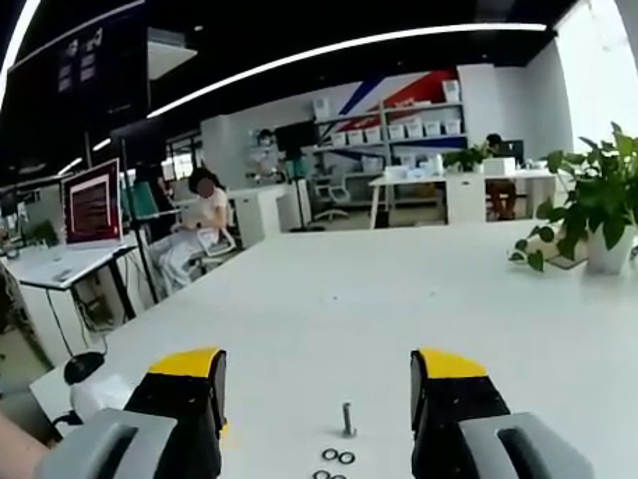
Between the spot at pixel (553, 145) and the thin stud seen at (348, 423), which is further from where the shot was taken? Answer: the spot at pixel (553, 145)
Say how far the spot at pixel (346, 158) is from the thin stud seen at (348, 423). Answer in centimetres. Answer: 596.6 centimetres
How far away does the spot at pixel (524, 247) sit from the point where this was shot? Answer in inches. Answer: 23.7 inches
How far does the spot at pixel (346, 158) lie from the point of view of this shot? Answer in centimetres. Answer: 592.3 centimetres
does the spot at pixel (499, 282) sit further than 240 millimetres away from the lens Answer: yes
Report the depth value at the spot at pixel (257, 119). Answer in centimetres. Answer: 597.3 centimetres
